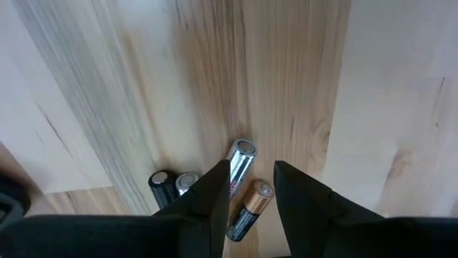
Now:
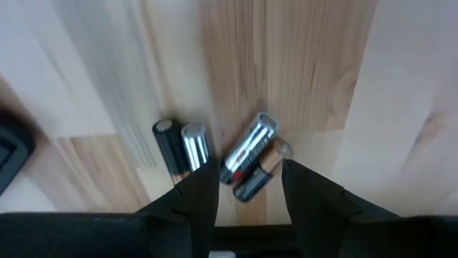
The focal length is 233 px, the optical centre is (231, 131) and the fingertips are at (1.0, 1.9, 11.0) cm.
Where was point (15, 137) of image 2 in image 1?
[11, 199]
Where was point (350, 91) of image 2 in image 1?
[325, 139]
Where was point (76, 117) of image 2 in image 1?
[72, 173]
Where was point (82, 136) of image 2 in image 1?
[77, 190]
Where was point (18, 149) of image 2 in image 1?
[13, 209]
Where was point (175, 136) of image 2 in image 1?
[170, 187]
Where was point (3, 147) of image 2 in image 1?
[1, 209]
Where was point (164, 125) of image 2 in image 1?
[160, 177]
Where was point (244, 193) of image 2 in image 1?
[235, 233]
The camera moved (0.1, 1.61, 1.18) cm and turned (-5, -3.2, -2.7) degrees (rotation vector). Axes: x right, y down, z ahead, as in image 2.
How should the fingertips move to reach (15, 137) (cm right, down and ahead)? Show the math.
Same point in image 1: (11, 199)
Lens distortion: small
Corrected for the turn = (11, 199) rotated by (5, 3.2, 2.7) degrees = (36, 165)
Shift in y = 165 − 137 = 28 px
Pixels from centre = 165 − 131 = 34 px
Depth = (focal length × move down − pixels from centre × move ahead) ÷ shift = (233 × 1.61 − 34 × 1.18) ÷ 28 = (375.13 − 40.12) ÷ 28 = 335.01 ÷ 28 = 12.0 cm
Right of the camera ≈ -11.3 cm
Down from the camera ≈ 0.3 cm
From the fingertips = (right, down, depth) − fingertips = (-11.3, 0.3, 12.0) − (1.0, 1.9, 11.0) = (-12.3, -1.6, 1.0) cm
Between the fingers? no
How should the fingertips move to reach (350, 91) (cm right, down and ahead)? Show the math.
Same point in image 1: (325, 139)
Lens distortion: small
Corrected for the turn = (325, 139) rotated by (5, 3.2, 2.7) degrees = (340, 123)
Shift in y = 123 − 91 = 32 px
Pixels from centre = 123 − 131 = -8 px
Depth = (focal length × move down − pixels from centre × move ahead) ÷ shift = (233 × 1.61 − (-8) × 1.18) ÷ 32 = (375.13 − (-9.44)) ÷ 32 = 384.57 ÷ 32 = 12.0 cm
Right of the camera = (x − centre x) × depth ÷ focal length = (350 − 231) × 12.0 ÷ 233 = 6.1 cm
Down from the camera = (y − centre y) × depth ÷ focal length = (91 − 131) × 12.0 ÷ 233 = -2.1 cm
From the fingertips = (right, down, depth) − fingertips = (6.1, -2.1, 12.0) − (1.0, 1.9, 11.0) = (5.1, -4.0, 1.0) cm
Between the fingers? no
